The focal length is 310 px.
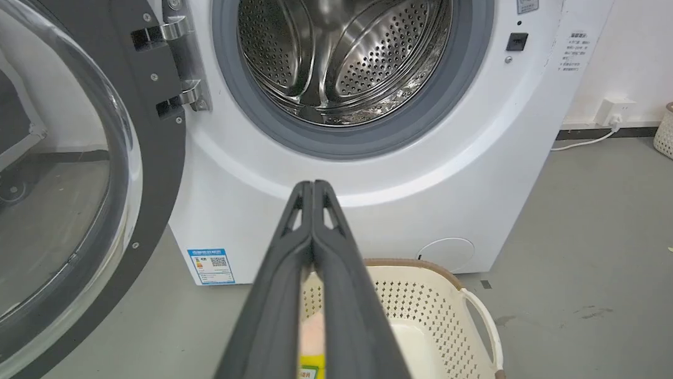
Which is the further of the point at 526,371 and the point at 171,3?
the point at 526,371

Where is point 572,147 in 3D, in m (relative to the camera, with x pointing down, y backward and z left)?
(-0.144, -1.059, -0.808)

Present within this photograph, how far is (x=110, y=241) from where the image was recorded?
253 mm

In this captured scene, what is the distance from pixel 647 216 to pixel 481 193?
661 millimetres

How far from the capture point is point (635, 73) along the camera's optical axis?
3.159 feet

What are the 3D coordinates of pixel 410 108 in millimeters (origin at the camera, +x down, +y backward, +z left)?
(-120, -453, -109)

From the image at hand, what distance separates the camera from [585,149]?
3.451 ft

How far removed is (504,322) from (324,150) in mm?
480

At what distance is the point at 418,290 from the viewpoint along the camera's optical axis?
540 millimetres

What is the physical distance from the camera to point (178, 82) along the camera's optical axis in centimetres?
32.4

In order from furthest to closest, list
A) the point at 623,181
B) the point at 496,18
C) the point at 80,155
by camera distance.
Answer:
the point at 623,181 > the point at 496,18 > the point at 80,155

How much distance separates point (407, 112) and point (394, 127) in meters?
0.031

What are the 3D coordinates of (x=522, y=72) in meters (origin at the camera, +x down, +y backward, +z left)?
(-0.153, -0.395, -0.242)

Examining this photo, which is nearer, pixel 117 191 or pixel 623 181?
pixel 117 191

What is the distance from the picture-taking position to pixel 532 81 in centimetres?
39.2

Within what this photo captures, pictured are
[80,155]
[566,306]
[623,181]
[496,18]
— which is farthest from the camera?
[623,181]

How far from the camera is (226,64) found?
0.359 metres

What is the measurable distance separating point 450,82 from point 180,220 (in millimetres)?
459

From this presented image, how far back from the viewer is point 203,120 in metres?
0.401

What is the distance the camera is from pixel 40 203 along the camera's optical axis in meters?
0.260

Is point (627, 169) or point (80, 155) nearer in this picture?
point (80, 155)

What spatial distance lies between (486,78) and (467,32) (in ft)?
0.222

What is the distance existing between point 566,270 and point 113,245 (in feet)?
2.718
